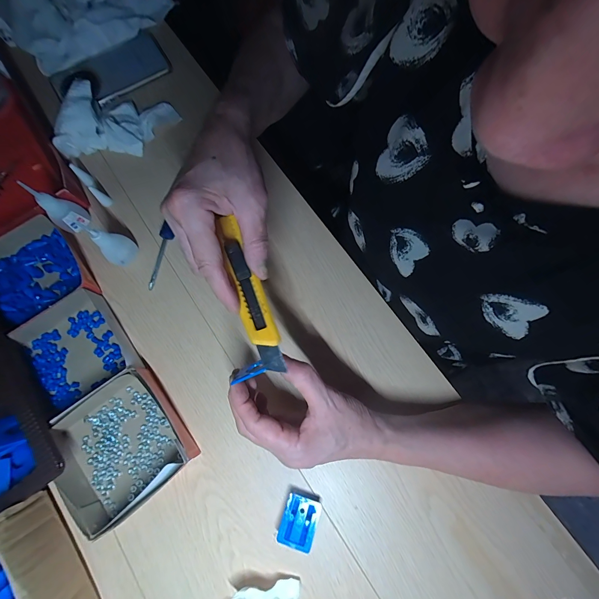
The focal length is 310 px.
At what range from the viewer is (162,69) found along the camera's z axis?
1.513 ft

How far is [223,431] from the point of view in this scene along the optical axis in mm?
345

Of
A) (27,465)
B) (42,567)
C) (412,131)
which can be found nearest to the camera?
(412,131)

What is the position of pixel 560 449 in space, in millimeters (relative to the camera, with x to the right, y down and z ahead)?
(227, 130, 268)

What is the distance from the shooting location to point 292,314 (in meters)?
0.380

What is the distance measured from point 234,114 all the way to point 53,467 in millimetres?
371

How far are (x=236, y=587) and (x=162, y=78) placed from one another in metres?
0.658

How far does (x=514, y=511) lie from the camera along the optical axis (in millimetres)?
322

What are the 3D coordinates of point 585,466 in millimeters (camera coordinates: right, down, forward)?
(246, 144, 266)

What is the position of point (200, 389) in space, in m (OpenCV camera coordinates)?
(-0.115, 0.105, 0.359)

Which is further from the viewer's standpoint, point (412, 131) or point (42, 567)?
point (42, 567)

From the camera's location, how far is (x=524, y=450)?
0.901 feet

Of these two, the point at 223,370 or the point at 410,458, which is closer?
the point at 410,458

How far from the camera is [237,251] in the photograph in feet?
0.872

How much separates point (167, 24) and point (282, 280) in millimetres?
471

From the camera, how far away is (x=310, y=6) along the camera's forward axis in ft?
0.958

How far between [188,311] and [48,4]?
514mm

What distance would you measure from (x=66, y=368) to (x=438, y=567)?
46.2cm

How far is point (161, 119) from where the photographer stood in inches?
17.66

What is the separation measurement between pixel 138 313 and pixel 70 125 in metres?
0.259

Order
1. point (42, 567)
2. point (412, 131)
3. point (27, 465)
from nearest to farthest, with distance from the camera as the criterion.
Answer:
point (412, 131), point (42, 567), point (27, 465)

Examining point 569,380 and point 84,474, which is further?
point 84,474

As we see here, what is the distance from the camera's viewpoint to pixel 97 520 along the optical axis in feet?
1.023
